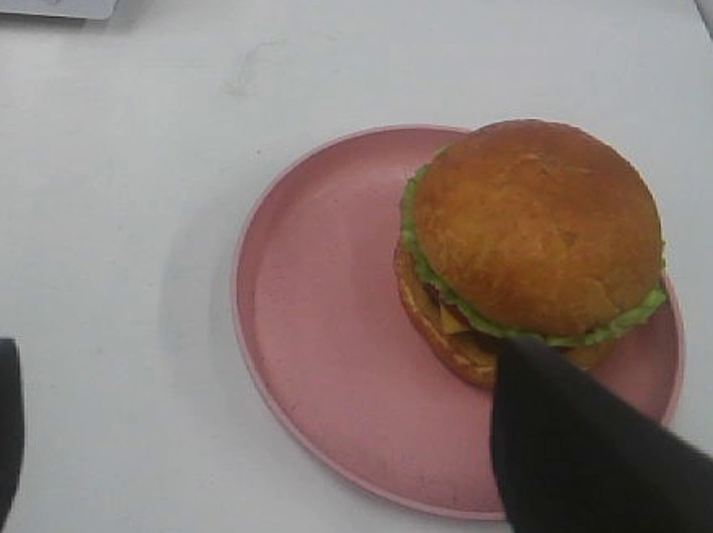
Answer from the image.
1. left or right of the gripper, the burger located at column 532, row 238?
right
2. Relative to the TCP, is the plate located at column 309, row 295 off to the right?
yes
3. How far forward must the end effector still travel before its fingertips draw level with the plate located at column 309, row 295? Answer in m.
0.259 metres
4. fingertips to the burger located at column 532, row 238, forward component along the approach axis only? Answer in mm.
193 millimetres
